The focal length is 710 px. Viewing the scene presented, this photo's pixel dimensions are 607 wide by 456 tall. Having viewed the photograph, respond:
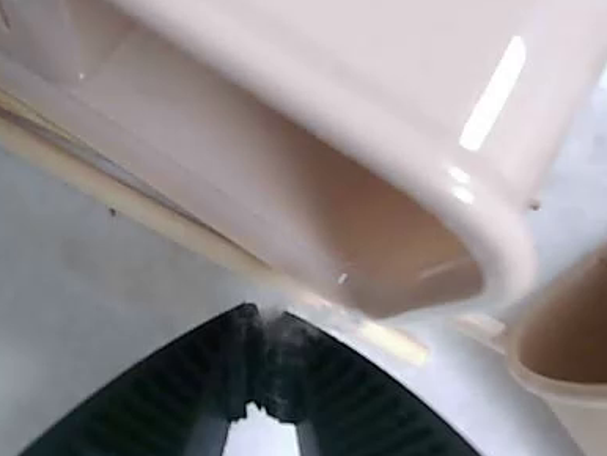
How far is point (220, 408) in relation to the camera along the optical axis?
0.374 ft

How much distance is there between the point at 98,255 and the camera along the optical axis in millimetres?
157

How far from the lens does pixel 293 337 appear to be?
12.8 cm

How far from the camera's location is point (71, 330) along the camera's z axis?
0.15 metres

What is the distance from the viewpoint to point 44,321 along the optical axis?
0.15 m

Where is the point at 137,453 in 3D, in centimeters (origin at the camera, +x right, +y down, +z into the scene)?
(-2.2, 3.0, 9.4)

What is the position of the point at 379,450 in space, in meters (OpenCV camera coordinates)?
(0.011, 0.031, 0.099)

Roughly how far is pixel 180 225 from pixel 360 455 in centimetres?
7.7

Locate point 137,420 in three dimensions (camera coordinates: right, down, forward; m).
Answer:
(-0.023, 0.027, 0.101)

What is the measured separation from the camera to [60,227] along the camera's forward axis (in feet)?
0.51

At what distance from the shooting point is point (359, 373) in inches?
4.64

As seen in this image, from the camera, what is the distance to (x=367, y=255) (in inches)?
6.19

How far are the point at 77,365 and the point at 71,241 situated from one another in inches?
1.06

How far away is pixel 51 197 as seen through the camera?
15.6 cm

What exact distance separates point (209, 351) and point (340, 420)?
27mm

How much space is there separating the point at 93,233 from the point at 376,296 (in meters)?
0.06
